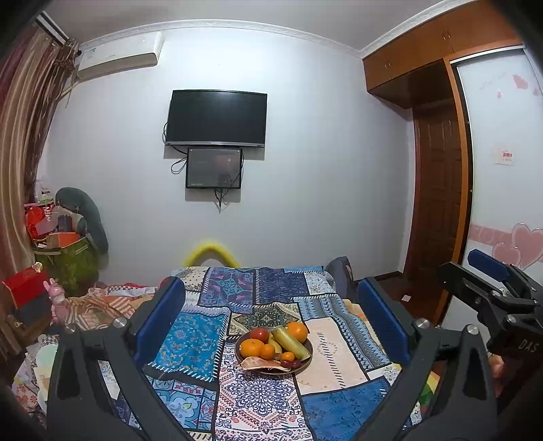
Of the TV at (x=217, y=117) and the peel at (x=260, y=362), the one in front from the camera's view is the peel.
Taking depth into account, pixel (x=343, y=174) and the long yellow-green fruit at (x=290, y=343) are one hundred sixty centimetres apart.
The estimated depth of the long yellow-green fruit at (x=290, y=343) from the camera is forty-three centimetres.
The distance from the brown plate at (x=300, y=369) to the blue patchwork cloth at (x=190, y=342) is twenty-eight centimetres.
